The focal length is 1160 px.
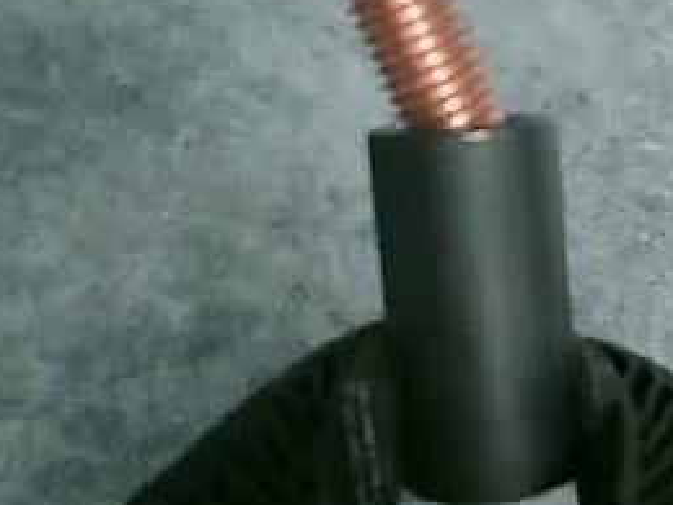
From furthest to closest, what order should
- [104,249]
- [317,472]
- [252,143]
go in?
[252,143], [104,249], [317,472]

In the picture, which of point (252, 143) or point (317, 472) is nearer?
point (317, 472)

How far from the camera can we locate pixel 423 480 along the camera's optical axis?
12.2 centimetres

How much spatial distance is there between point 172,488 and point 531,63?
0.794 feet

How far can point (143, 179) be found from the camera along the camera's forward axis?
278mm

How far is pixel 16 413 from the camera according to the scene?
0.767 ft

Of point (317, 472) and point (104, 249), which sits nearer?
point (317, 472)

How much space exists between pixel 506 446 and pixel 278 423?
2.3cm

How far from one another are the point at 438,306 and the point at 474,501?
0.065ft

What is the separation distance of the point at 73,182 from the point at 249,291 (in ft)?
0.162

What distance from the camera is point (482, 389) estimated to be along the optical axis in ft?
0.387

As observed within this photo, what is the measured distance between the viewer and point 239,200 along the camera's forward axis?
0.275m

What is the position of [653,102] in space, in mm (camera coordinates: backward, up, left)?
(-317, 42, -88)

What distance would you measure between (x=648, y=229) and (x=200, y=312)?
0.357 feet

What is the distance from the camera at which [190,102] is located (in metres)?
0.298

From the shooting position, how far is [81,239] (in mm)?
264

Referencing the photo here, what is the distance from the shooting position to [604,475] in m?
0.114

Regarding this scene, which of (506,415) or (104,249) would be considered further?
(104,249)

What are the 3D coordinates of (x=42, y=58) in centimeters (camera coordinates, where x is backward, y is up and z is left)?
(-30.4, 4.9, 7.2)

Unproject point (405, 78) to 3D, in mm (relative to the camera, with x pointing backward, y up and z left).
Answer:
(-116, 17, -7)

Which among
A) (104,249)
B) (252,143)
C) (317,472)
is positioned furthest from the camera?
(252,143)

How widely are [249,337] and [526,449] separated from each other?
135mm

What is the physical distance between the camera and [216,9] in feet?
1.065
